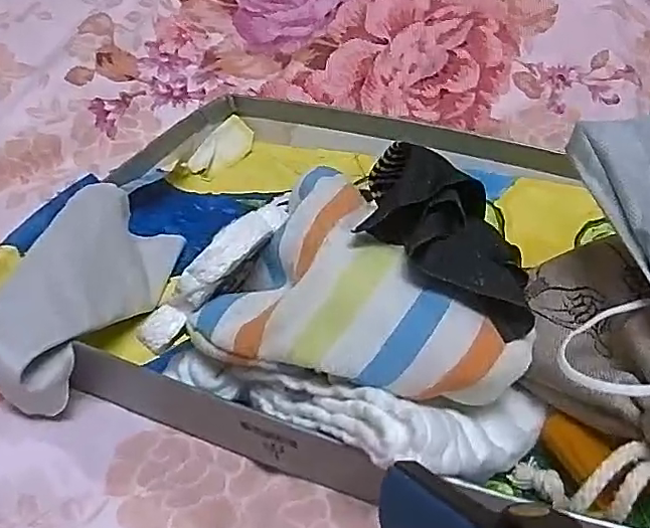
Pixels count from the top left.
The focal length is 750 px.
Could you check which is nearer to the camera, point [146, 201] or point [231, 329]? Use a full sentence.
Of point [146, 201] and point [231, 329], the shallower in depth is point [231, 329].
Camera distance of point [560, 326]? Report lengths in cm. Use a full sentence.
The picture puts point [560, 326] at a depth of 28cm.
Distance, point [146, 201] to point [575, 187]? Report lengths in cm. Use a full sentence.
Point [575, 187] lies at a distance from point [146, 201] of about 26cm.
